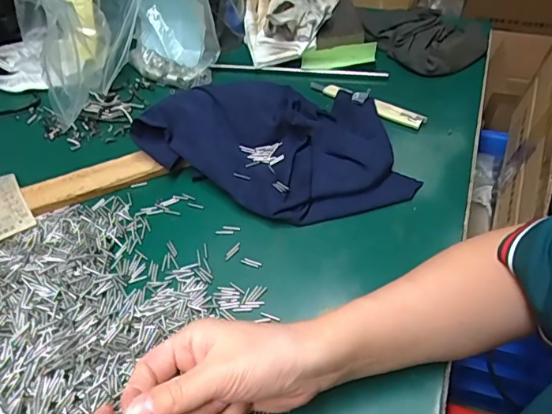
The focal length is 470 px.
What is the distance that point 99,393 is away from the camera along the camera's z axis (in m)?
0.35

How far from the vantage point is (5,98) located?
1.983 ft

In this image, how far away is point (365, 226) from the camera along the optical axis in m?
0.45

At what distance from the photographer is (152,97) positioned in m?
0.60

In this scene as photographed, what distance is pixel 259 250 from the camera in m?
0.44

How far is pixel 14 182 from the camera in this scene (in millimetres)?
495

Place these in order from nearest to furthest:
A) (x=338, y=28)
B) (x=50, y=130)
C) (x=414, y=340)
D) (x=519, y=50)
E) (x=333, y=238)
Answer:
(x=414, y=340)
(x=333, y=238)
(x=50, y=130)
(x=338, y=28)
(x=519, y=50)

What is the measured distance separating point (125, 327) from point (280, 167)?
0.22 meters

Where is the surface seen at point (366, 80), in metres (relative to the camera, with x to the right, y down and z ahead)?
(0.114, -0.160, 0.589)

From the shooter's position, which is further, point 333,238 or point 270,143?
point 270,143

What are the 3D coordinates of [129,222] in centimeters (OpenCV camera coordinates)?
(-14.9, 1.6, 47.0)

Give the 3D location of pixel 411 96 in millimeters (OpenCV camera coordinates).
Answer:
(158, -128, 544)

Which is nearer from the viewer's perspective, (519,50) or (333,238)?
(333,238)

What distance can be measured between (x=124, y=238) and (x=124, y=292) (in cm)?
6.1

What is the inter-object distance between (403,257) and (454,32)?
0.34 m

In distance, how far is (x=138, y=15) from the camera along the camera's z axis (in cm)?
62.2

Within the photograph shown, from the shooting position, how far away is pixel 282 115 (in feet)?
1.68

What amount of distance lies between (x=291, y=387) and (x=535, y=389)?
367 mm

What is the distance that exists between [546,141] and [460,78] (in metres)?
0.14

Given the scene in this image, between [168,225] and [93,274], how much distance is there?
0.274 ft

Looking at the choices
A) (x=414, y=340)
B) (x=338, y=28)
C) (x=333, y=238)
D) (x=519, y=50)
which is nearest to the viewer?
(x=414, y=340)

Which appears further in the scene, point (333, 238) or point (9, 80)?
point (9, 80)

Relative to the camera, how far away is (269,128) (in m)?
0.51
